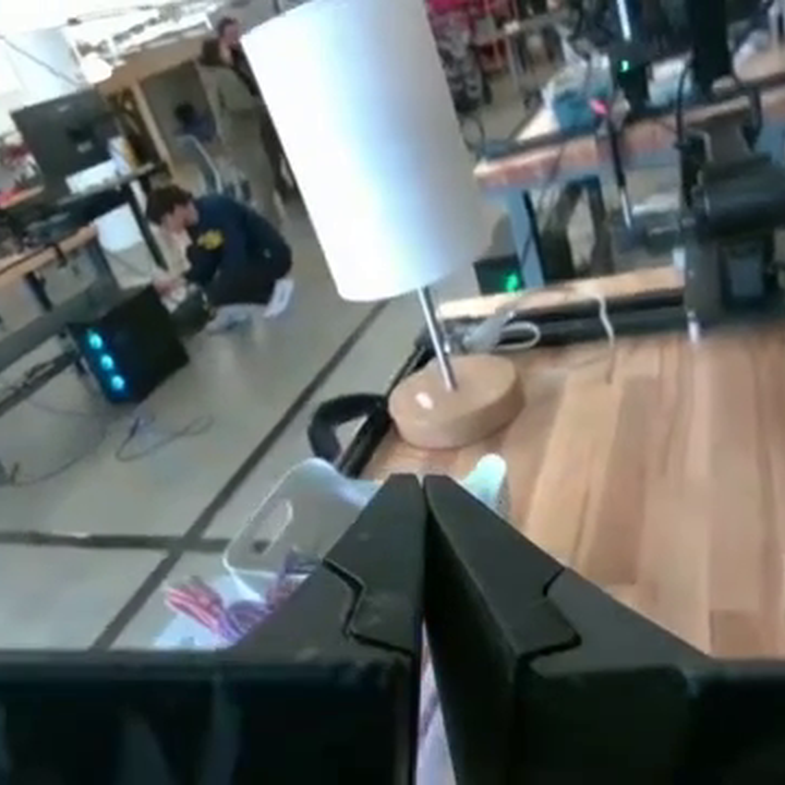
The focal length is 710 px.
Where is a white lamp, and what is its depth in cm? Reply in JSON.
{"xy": [360, 149], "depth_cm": 58.7}
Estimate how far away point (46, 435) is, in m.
3.791
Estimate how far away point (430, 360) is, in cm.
85.4
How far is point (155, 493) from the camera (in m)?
2.787
